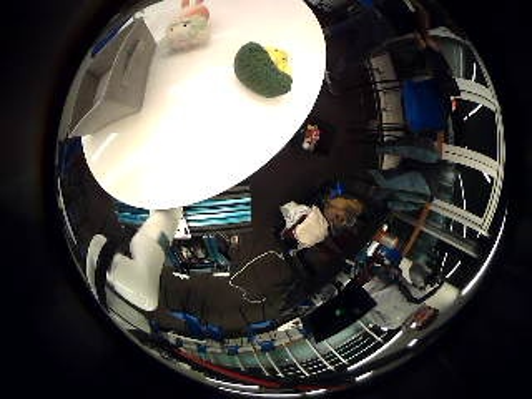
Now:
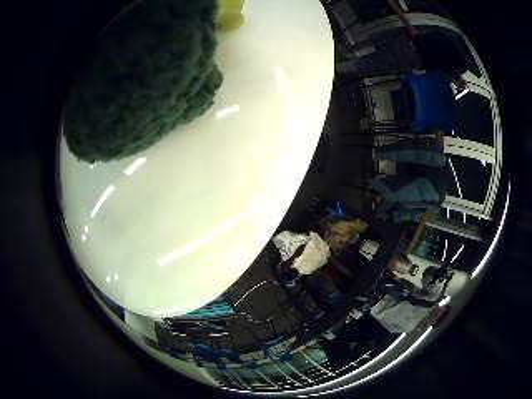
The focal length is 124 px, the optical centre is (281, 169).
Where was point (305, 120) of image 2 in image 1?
[308, 98]
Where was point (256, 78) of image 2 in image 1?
[294, 84]
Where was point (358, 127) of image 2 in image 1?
[366, 126]
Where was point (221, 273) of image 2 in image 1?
[271, 145]
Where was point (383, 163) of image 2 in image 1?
[388, 164]
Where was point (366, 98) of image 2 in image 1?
[377, 102]
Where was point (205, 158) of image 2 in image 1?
[279, 102]
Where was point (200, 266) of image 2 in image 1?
[265, 138]
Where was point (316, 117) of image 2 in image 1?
[312, 98]
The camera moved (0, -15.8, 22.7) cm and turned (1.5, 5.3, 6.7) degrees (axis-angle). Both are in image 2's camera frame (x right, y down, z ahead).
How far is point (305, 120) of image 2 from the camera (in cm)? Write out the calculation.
Same point in image 1: (308, 98)
Lens distortion: too large to triangulate
Depth by eye ≈ 11.7 cm
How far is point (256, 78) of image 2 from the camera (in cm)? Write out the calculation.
Same point in image 1: (294, 84)
Lens distortion: too large to triangulate
Depth by eye ≈ 8.8 cm
